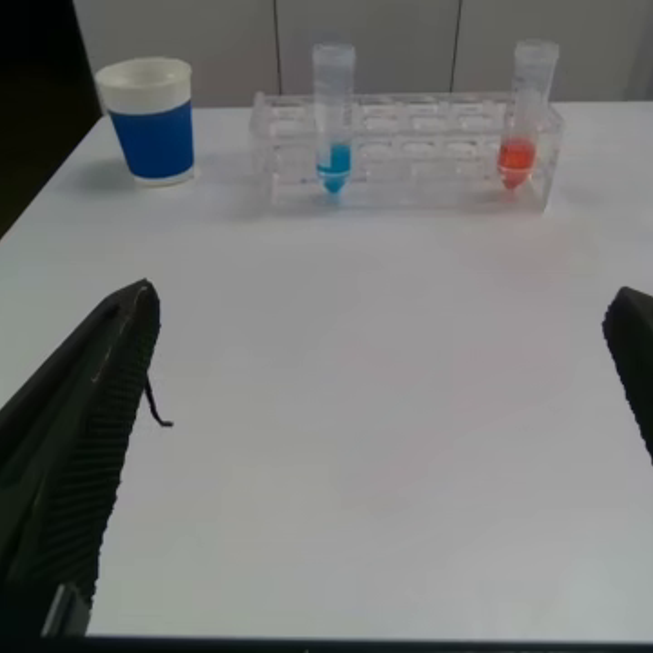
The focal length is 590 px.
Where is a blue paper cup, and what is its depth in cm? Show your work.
Location: (158, 156)
Edge pixels: (143, 58), (146, 183)
Size in the image = √((146 - 143)² + (183 - 58)²) = 125 px
Actual size ≈ 10.7 cm
Depth = focal length × actual size / size in the image = 590 × 10.7 / 125 = 50.5 cm
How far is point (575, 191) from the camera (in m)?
0.498
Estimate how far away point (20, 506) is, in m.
0.071
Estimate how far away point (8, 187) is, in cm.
221.8
